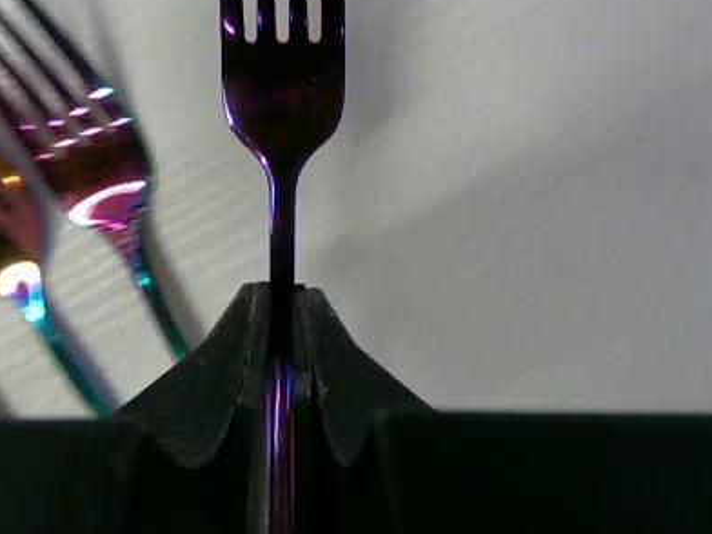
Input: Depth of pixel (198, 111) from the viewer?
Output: Roughly 16.1 cm
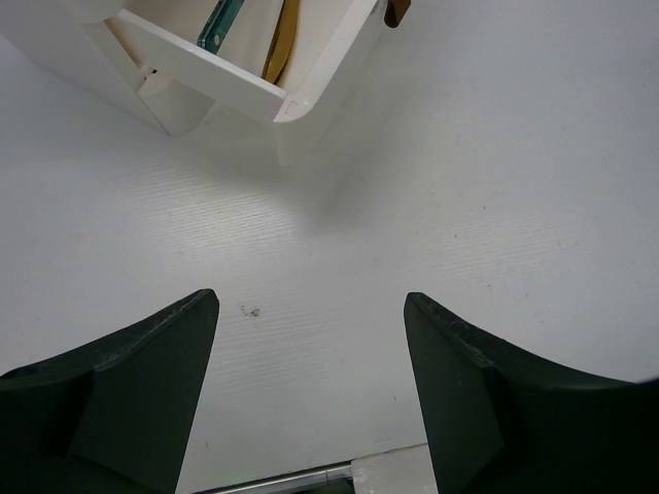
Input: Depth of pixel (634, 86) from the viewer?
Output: Roughly 39.2 cm
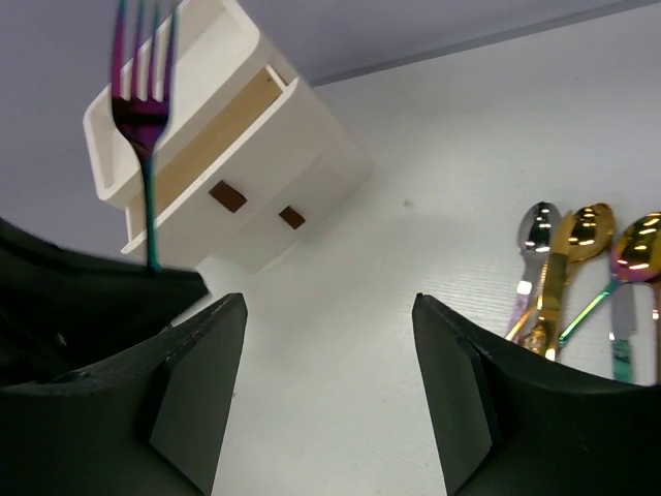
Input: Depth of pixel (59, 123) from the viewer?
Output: Roughly 65.7 cm
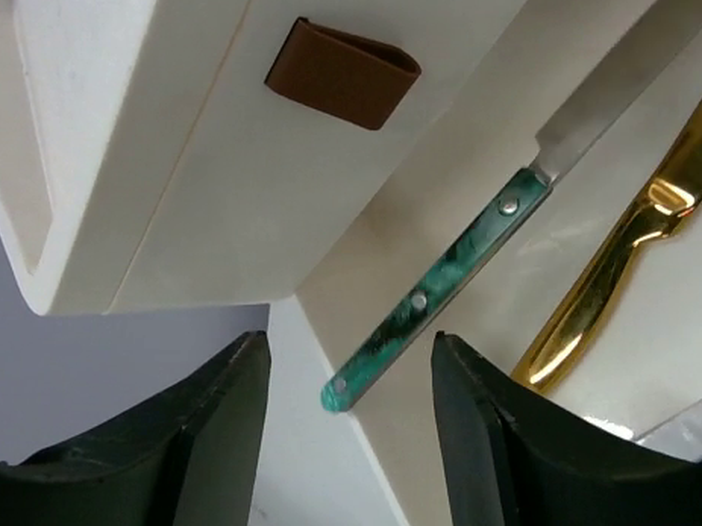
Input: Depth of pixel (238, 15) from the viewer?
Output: Roughly 13.4 cm
